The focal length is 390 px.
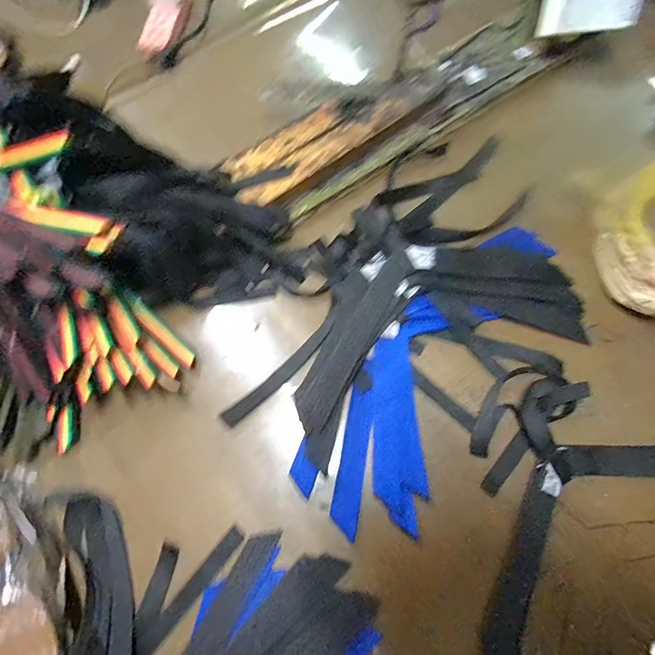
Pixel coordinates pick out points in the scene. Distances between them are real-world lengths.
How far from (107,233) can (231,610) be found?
335 millimetres

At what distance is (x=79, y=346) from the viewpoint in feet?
1.115

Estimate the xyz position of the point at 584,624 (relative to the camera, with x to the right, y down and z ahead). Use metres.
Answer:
(0.223, 0.257, 0.324)

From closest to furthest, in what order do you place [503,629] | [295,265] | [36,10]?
[503,629], [295,265], [36,10]

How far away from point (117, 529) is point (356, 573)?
224 millimetres

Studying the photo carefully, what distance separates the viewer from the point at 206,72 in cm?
92.1

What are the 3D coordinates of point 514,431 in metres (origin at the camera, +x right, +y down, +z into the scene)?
(0.182, 0.102, 0.374)

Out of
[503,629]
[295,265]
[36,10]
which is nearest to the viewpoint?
[503,629]

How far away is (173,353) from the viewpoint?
39.4cm

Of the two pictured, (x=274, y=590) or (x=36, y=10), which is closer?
(x=274, y=590)

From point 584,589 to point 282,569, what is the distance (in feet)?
0.883

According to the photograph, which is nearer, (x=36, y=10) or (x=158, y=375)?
(x=158, y=375)

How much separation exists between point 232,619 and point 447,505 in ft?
0.705

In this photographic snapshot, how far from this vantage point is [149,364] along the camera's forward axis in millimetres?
369

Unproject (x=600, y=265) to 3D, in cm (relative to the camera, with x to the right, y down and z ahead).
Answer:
(31.1, -7.0, 44.4)

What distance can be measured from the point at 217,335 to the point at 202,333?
0.053 ft

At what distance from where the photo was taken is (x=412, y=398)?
0.396 m

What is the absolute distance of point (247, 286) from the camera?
0.450 m

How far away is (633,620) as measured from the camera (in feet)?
1.054

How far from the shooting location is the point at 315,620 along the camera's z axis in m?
0.332

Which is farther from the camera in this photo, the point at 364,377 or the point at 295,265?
the point at 295,265

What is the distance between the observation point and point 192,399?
40.2cm

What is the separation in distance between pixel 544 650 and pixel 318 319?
361mm
